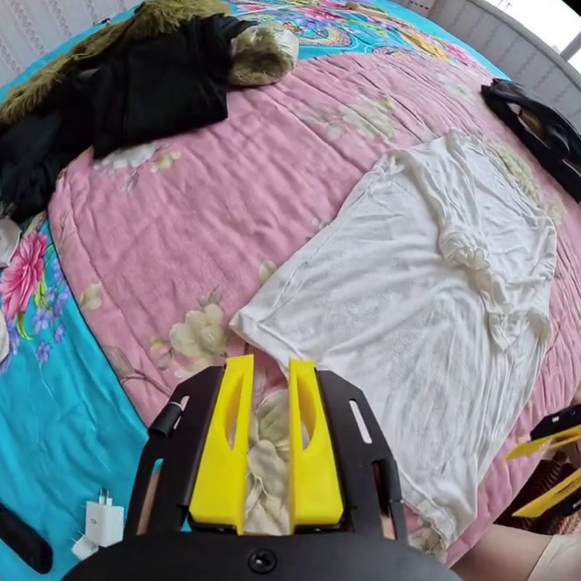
Q1. camera to the spot at pixel (46, 331) distance pls
Tell me briefly.
A1. About 233 mm from the camera.

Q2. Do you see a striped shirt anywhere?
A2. no

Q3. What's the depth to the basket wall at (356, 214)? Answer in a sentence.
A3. I don't see the basket wall anywhere in the frame.

Q4. Which is at a greater distance from the camera, the white short sleeve at (425, 294) or the spot at pixel (303, 503)? Tell me briefly.
A4. The white short sleeve at (425, 294), I'd say.

Q5. Point to a blue sheet.
A5. (49, 423)

